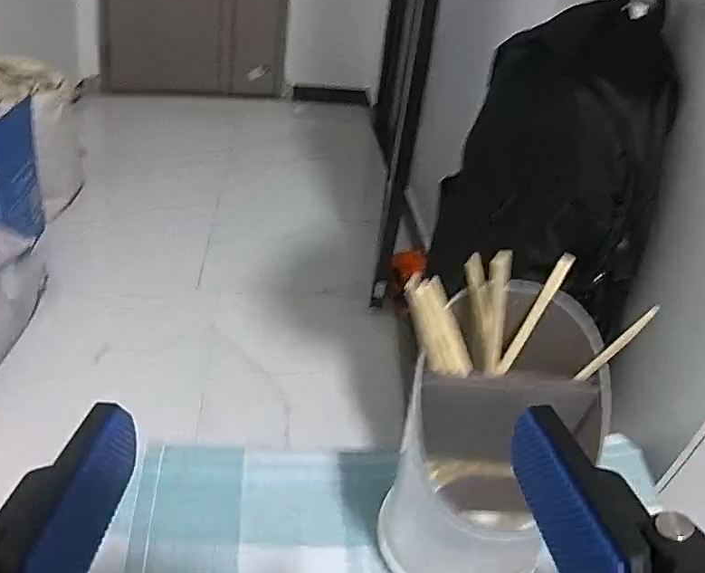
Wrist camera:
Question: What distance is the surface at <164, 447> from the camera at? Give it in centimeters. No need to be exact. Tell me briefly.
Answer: In camera coordinates, the surface at <164, 447> has a depth of 38 centimeters.

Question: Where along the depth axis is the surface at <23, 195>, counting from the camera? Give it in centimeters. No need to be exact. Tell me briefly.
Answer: The surface at <23, 195> has a depth from the camera of 114 centimeters.

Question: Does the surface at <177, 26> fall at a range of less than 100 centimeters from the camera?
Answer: no

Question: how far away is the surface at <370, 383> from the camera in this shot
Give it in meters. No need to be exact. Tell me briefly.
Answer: The distance from the camera to the surface at <370, 383> is 1.05 meters.

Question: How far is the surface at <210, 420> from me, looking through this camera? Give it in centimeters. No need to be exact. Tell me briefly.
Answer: The range from the camera to the surface at <210, 420> is 93 centimeters.

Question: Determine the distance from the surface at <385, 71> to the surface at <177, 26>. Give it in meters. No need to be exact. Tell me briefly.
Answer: The surface at <177, 26> lies at a distance from the surface at <385, 71> of about 0.92 meters.

